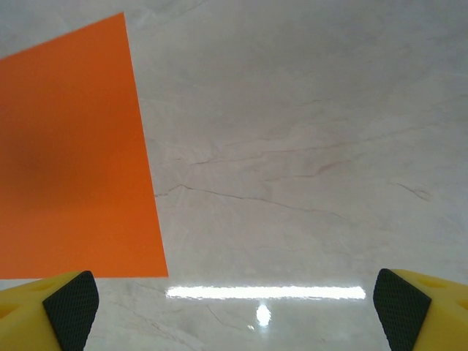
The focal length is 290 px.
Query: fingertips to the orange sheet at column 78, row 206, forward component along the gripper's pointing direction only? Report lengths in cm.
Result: I'd say 12.7 cm.
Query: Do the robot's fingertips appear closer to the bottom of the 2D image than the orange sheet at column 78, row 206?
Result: Yes.
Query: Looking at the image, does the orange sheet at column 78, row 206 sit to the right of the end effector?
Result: no
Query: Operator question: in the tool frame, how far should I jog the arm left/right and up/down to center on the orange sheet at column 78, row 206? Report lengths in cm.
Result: It's 12.4 cm to the left and 5.0 cm down in the gripper's frame.
